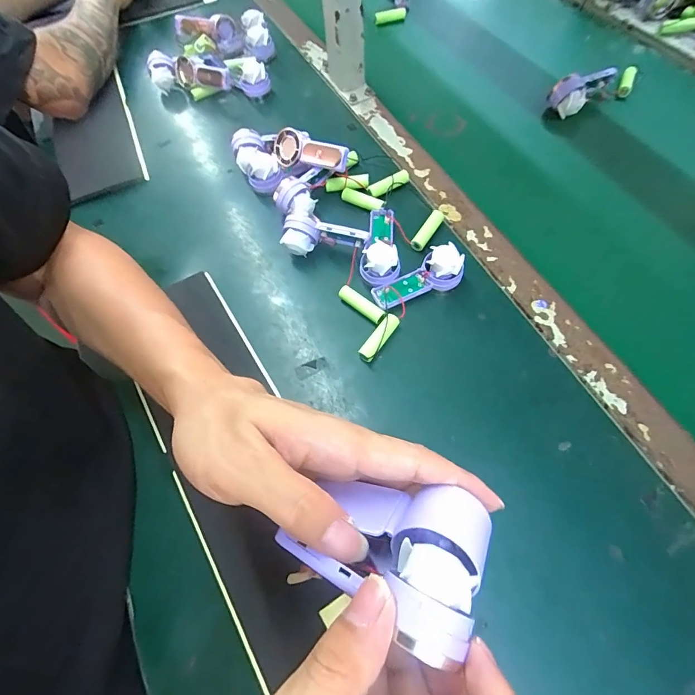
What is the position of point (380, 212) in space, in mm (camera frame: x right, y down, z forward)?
(37, -148, 432)

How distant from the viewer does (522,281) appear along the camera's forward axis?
39.1 cm

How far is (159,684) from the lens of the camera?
0.860 feet

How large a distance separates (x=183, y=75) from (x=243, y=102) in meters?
0.094

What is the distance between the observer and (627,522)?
28.8cm

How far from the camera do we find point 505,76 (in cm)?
57.6

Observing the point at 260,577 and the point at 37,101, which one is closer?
the point at 260,577

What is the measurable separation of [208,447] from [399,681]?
0.423ft

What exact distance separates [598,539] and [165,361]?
32.2 cm

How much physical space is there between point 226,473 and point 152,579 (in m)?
0.198

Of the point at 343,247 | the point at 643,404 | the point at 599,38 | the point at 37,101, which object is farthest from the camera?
the point at 599,38

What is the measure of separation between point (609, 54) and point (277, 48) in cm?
53.6

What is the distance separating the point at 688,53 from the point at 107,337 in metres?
0.789

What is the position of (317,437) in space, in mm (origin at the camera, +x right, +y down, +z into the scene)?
(-14, 42, 182)

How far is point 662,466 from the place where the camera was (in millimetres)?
305

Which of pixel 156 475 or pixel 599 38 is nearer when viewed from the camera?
pixel 156 475

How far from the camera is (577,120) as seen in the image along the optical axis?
20.27 inches

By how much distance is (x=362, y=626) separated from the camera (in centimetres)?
13.8

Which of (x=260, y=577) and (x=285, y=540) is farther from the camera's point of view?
(x=260, y=577)

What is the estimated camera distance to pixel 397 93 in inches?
25.27

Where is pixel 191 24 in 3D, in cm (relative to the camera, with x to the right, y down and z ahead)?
(-24.5, -50.6, 61.3)

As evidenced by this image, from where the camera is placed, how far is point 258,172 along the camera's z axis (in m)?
0.461

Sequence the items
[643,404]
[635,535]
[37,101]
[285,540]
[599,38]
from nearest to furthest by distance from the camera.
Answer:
[285,540] → [635,535] → [643,404] → [37,101] → [599,38]
